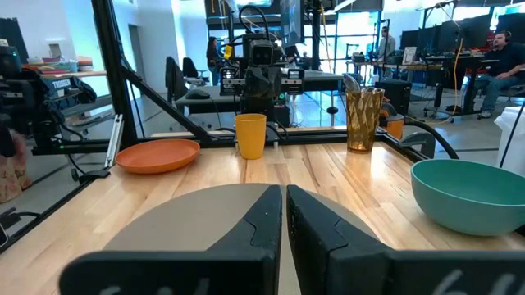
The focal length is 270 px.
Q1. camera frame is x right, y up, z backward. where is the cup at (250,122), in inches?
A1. [-1.0, 2.5, -24.9]

